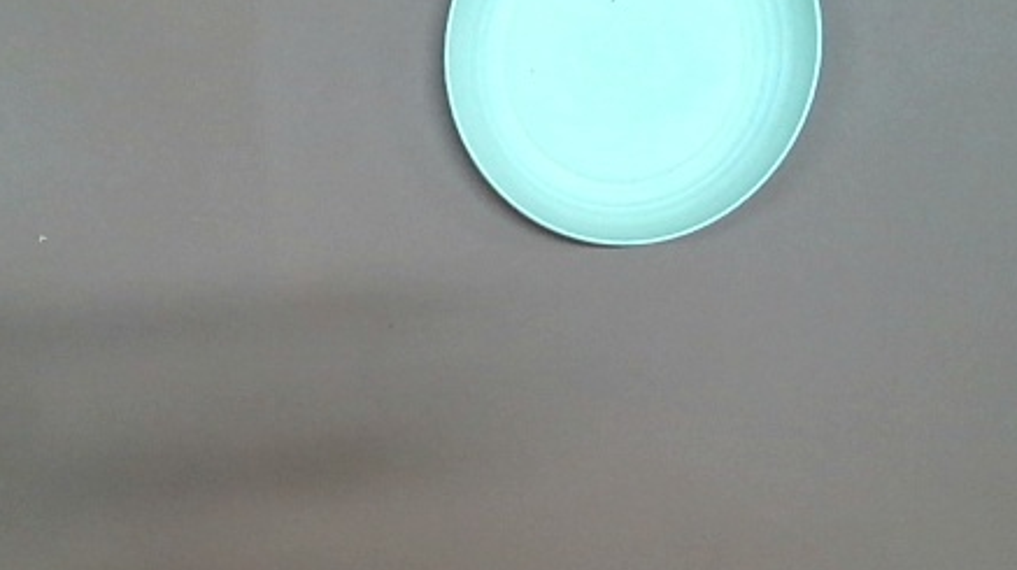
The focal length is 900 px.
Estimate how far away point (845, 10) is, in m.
0.548
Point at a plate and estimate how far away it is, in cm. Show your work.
Location: (631, 52)
Opposite edges: (445, 46), (820, 46)
Apparent span = 820 − 445 = 375 px
Physical span ≈ 22.4 cm
Depth = focal length × physical span / apparent span = 900 × 22.4 / 375 = 53.8 cm
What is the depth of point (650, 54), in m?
0.555
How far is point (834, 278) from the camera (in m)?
0.588
